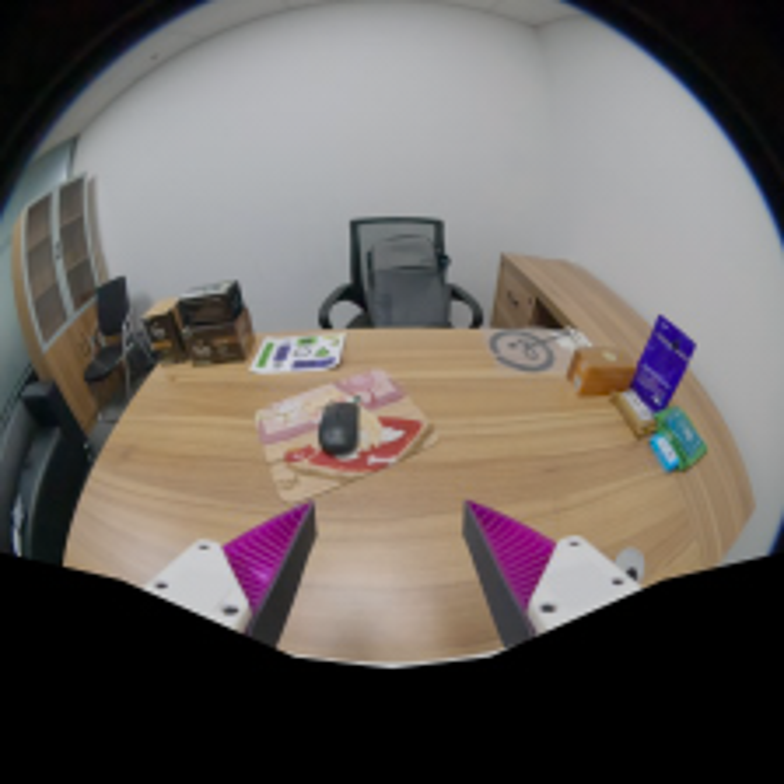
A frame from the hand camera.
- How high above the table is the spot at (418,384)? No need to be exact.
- The spot at (418,384) is 0 cm above the table.
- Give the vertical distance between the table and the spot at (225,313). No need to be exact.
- The spot at (225,313) is 12 cm above the table.
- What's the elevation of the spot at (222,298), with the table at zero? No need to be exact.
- The spot at (222,298) is 15 cm above the table.
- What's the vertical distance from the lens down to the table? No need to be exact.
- The lens's height over the table is 37 cm.
